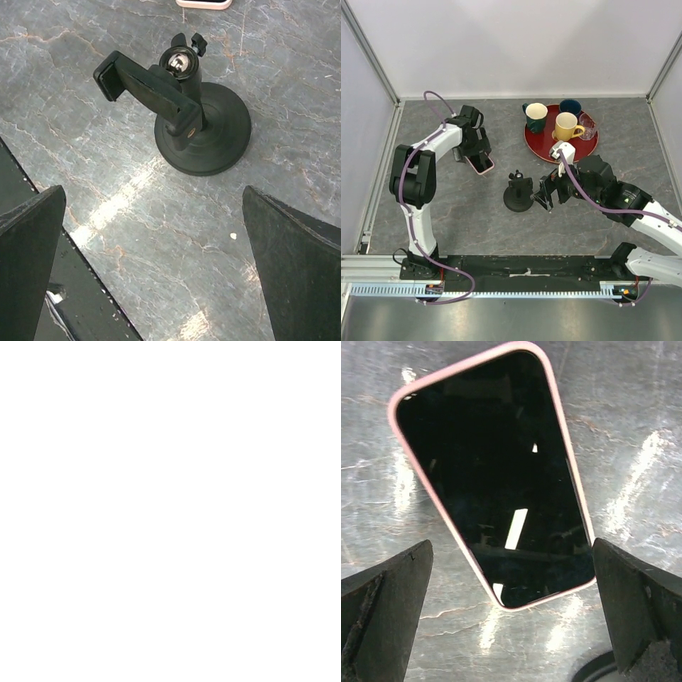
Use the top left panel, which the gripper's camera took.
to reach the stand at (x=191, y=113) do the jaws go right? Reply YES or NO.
YES
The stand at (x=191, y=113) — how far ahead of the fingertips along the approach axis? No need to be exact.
About 5 centimetres.
